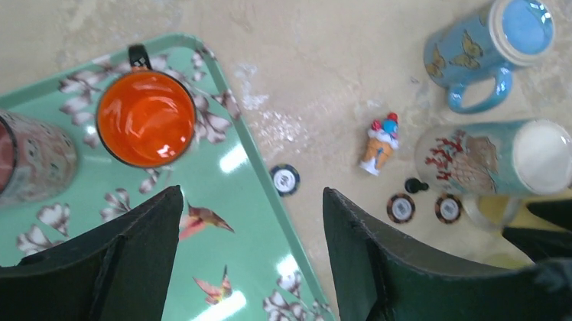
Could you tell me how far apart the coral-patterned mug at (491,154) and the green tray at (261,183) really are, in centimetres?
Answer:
24.2 centimetres
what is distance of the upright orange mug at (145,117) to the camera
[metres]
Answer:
0.329 metres
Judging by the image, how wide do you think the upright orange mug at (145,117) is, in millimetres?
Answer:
89 millimetres
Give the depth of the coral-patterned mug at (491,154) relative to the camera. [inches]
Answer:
12.6 inches
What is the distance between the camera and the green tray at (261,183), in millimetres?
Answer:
392 millimetres
